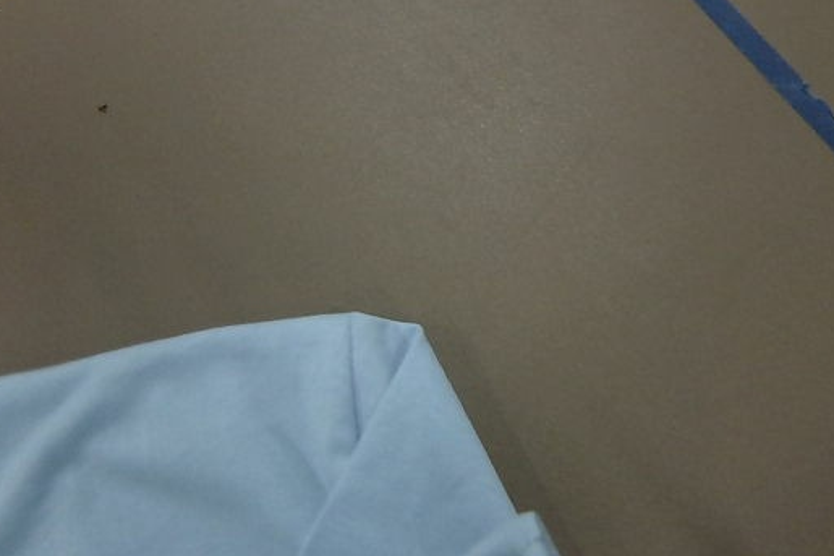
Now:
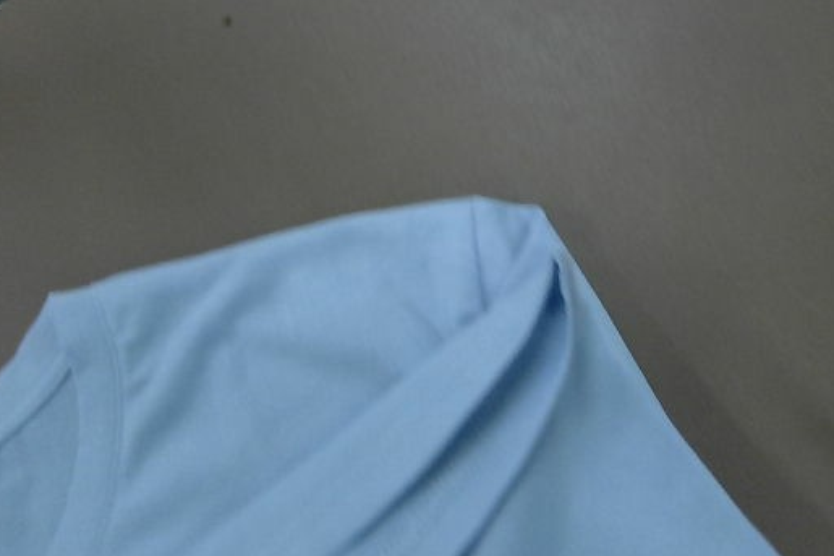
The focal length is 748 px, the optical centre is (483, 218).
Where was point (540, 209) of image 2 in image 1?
[418, 327]
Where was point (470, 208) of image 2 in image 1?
[347, 324]
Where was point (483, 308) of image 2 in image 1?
[355, 435]
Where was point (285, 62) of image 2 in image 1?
[161, 160]
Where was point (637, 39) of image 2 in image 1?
[523, 152]
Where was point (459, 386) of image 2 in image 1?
[324, 520]
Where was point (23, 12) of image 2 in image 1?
out of view
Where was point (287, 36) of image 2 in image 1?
[165, 132]
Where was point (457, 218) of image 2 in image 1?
[332, 333]
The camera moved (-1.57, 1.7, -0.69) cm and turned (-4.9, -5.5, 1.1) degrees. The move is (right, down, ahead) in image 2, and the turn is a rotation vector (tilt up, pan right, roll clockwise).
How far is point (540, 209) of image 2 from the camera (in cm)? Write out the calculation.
Same point in image 1: (418, 327)
Lens distortion: small
With the camera's turn undone = (418, 327) rotated by (4.9, 5.5, -1.1) degrees = (492, 263)
Parallax in y = 263 - 209 = 54 px
Pixels from centre = 263 - 218 = 45 px
Depth = (focal length · move down - pixels from centre · move ahead) / parallax = (748 · 1.7 - 45 · (-0.69)) / 54 = (1271.6 - (-31.05)) / 54 = 1302.65 / 54 = 24.1 cm
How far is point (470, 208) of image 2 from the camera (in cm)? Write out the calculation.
Same point in image 1: (347, 324)
Lens distortion: small
With the camera's turn undone = (347, 324) rotated by (4.9, 5.5, -1.1) degrees = (422, 260)
Parallax in y = 260 - 208 = 52 px
Pixels from centre = 260 - 218 = 42 px
Depth = (focal length · move down - pixels from centre · move ahead) / parallax = (748 · 1.7 - 42 · (-0.69)) / 52 = (1271.6 - (-28.98)) / 52 = 1300.58 / 52 = 25.0 cm
